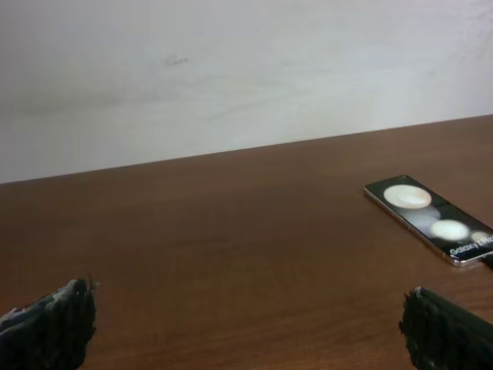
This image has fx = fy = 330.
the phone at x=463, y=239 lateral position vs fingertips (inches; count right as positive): 9
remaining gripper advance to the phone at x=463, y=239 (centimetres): 22
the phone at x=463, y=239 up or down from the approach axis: down
